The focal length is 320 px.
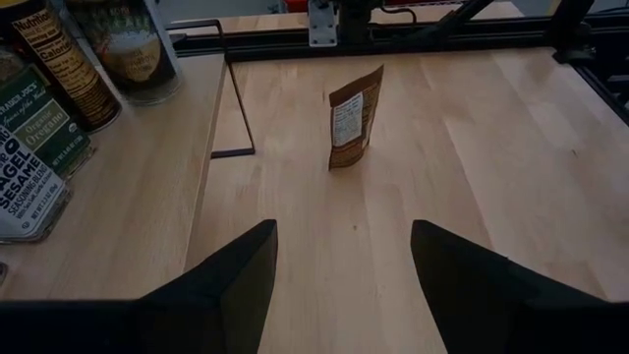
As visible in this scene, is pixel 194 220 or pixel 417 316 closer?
pixel 194 220

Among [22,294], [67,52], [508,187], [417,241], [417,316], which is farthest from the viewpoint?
[508,187]

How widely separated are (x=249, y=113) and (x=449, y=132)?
29.5 cm

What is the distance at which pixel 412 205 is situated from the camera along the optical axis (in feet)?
1.225

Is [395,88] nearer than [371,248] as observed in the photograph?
No

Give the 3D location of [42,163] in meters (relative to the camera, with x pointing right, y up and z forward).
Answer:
(-0.171, 0.010, 0.196)

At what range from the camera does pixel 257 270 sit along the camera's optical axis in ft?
0.268

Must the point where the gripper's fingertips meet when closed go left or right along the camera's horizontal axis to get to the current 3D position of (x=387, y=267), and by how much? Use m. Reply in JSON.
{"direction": "right", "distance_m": 0.063}

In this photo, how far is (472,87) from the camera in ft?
1.661

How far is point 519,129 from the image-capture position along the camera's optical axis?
1.456 ft

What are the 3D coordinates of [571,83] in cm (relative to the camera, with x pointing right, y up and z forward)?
(40.7, 15.4, 50.3)

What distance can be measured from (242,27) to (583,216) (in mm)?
645

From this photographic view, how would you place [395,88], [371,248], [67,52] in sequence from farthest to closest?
[395,88], [371,248], [67,52]

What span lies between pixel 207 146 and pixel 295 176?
0.174 m

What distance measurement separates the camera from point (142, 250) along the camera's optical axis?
0.620 feet

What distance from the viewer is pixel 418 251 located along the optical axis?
10.0 centimetres

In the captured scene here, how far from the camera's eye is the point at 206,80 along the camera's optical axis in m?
0.296

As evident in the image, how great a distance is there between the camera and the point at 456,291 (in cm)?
7.9

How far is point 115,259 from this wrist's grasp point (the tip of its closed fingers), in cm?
15.2

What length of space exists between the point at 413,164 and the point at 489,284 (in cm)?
36.0

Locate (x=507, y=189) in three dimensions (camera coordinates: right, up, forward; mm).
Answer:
(231, -11, 382)

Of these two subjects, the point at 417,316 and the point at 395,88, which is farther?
the point at 395,88

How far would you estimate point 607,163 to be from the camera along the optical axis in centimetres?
40.0

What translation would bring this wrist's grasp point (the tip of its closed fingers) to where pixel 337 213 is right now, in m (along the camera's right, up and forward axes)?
(0.014, -0.020, 0.261)

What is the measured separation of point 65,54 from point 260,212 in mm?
229

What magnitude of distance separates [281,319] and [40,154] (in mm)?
229

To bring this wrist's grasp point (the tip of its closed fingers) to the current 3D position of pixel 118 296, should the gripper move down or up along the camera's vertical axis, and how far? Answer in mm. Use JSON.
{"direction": "down", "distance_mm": 45}
